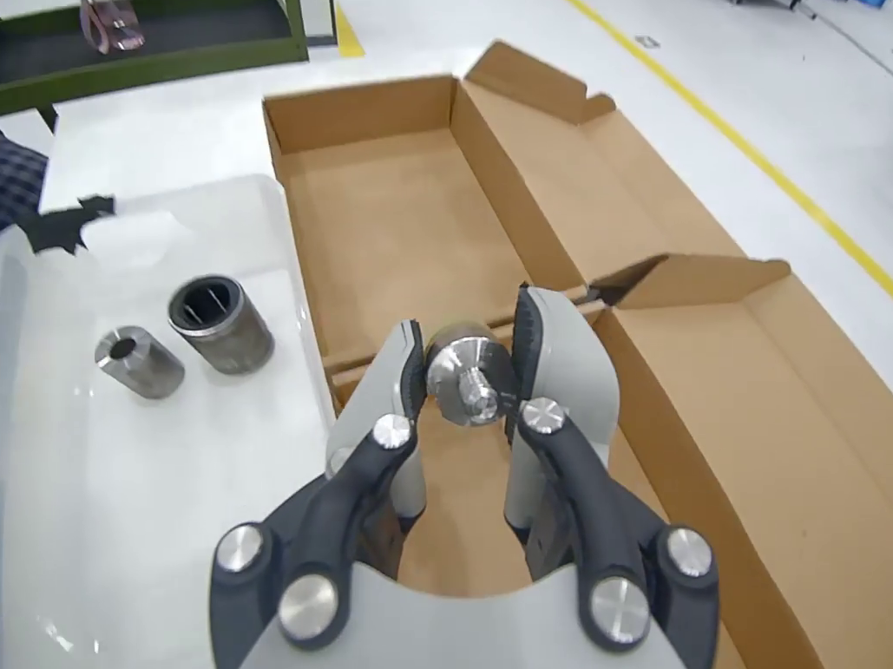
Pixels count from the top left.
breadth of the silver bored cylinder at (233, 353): 5.1 cm
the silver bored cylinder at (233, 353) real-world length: 8.2 cm
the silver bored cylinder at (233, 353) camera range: 30.8 cm
